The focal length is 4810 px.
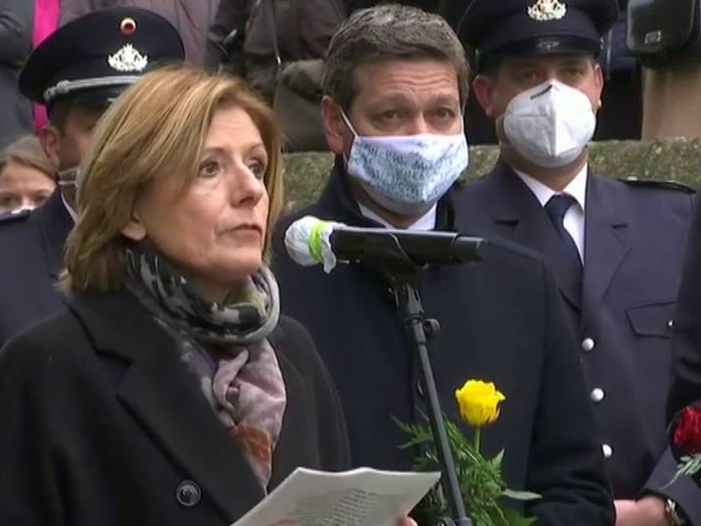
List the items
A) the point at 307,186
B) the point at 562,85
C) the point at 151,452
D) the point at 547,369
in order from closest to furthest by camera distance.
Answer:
the point at 151,452 → the point at 547,369 → the point at 562,85 → the point at 307,186

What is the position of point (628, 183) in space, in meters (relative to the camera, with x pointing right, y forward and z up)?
(0.73, 12.69, 0.21)

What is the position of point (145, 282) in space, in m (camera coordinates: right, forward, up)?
(-0.36, 8.54, -0.04)

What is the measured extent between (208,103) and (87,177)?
0.86ft

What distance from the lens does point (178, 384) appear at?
8.44 metres

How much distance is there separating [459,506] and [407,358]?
2361 millimetres

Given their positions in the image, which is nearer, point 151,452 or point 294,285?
point 151,452

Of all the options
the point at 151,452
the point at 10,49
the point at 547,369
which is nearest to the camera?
the point at 151,452

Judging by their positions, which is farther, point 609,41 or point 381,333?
point 609,41

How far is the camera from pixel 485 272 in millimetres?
10620

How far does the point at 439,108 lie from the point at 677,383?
1343 mm

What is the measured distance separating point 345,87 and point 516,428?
1.22m

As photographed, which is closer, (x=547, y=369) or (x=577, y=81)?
(x=547, y=369)

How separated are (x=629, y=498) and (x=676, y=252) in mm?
938

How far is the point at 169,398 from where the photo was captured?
8420mm

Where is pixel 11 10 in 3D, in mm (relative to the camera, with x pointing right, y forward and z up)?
(-1400, 19849, 1043)

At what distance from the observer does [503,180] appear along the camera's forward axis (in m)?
12.4

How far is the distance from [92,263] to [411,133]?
243 cm

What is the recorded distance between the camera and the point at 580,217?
12325 millimetres

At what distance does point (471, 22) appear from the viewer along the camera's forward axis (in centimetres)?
1263

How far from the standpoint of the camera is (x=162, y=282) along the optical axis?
8.48 m

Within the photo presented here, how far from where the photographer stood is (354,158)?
10899mm

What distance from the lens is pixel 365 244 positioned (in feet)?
27.6
